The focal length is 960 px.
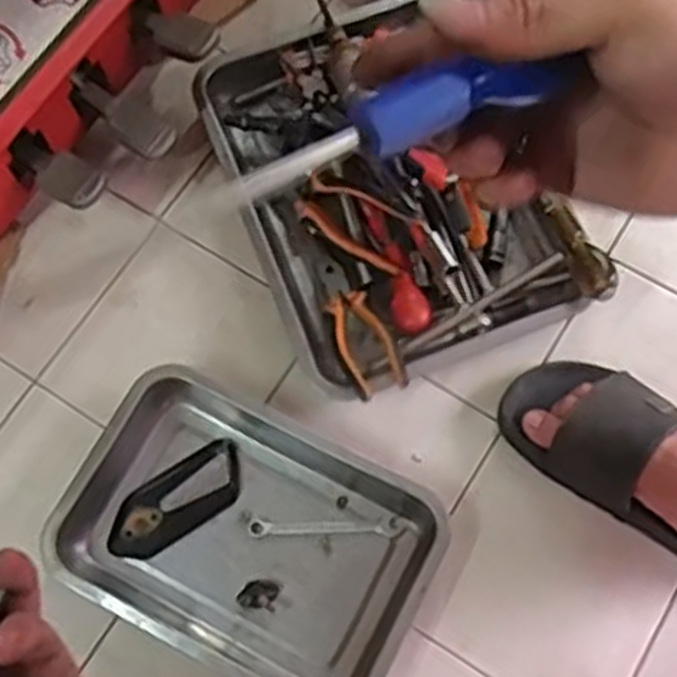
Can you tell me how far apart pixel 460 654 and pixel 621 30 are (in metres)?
0.65

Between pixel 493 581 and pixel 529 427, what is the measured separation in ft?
0.46

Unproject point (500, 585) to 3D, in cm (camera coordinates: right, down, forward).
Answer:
(14.4, 21.9, 84.3)

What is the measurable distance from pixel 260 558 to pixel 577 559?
0.28 metres

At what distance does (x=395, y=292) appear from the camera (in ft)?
2.98

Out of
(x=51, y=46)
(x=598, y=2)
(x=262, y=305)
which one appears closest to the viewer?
(x=598, y=2)

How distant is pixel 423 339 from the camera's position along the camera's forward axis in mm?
863

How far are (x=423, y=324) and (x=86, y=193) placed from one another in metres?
0.34

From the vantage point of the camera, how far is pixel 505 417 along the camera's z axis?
870mm

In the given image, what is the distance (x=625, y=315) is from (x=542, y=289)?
0.08 m

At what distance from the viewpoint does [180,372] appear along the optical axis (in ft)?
2.86

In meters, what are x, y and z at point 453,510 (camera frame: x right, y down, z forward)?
(0.105, 0.158, 0.871)

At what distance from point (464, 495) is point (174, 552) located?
26.9cm

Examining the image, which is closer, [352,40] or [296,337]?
[296,337]

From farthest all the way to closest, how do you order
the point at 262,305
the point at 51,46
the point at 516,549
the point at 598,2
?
the point at 262,305 > the point at 516,549 > the point at 51,46 > the point at 598,2

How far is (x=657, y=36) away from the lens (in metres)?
0.29

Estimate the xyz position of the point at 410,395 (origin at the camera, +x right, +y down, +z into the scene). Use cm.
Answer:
(6.8, 5.4, 89.9)

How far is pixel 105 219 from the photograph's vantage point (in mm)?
981

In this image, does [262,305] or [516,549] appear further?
[262,305]

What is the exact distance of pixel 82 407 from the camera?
3.033 feet

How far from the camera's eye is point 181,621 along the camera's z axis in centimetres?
82.3

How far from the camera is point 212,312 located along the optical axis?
3.088 ft

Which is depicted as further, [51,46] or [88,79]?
[88,79]
